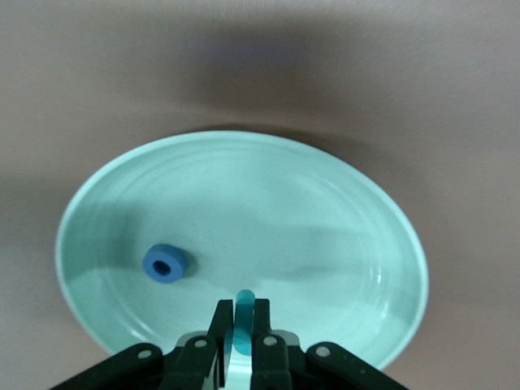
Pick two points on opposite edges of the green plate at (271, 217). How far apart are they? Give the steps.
True span ≈ 17.8 cm
Edge pixels: (57, 235), (424, 256)
Span in the image = √((424 - 57)² + (256 - 235)²) = 368 px
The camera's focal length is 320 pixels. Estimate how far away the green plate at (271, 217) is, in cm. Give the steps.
Depth = focal length × true span / span in the image = 320 × 17.8 / 368 = 15.5 cm
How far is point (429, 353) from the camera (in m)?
0.22
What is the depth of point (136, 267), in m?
0.19
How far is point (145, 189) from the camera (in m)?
0.16
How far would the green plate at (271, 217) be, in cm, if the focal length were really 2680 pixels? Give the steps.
Depth = focal length × true span / span in the image = 2680 × 17.8 / 368 = 129.6 cm
